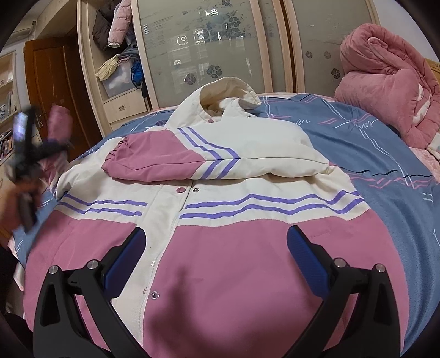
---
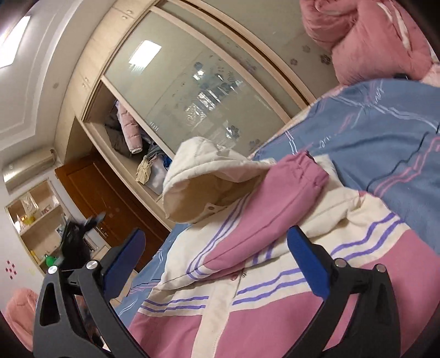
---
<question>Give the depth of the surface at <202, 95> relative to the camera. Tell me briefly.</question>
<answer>40.2 inches or so.</answer>
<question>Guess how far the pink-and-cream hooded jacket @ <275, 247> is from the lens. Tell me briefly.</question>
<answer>It's about 8.7 inches away.</answer>
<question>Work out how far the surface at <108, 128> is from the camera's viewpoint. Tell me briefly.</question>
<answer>About 57.7 inches.</answer>
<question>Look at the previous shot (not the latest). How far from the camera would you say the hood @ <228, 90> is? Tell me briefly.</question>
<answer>Somewhere near 21.3 inches.</answer>
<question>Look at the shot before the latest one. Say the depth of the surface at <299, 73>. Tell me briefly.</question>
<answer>Depth: 33.0 inches.</answer>
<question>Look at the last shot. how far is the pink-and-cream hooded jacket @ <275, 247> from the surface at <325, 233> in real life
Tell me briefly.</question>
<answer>roughly 3.0 inches</answer>
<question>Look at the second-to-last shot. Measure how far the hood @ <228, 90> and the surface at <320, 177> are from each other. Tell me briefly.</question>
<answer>~18.4 inches</answer>
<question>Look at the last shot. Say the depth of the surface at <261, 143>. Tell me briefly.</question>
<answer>Roughly 41.9 inches.</answer>
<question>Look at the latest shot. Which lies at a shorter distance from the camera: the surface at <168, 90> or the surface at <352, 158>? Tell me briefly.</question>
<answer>The surface at <352, 158> is closest.</answer>
